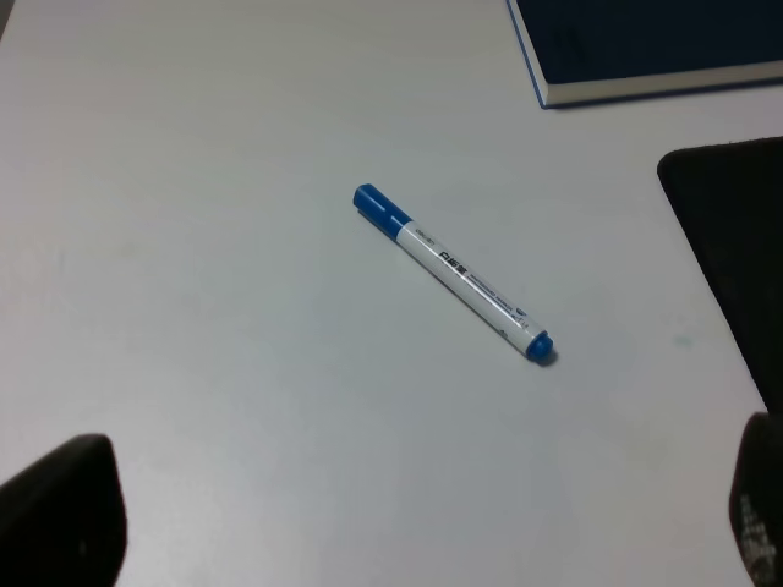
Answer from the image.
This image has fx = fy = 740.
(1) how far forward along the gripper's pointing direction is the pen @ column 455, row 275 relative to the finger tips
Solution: 255 millimetres.
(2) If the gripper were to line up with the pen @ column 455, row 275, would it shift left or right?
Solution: Right.
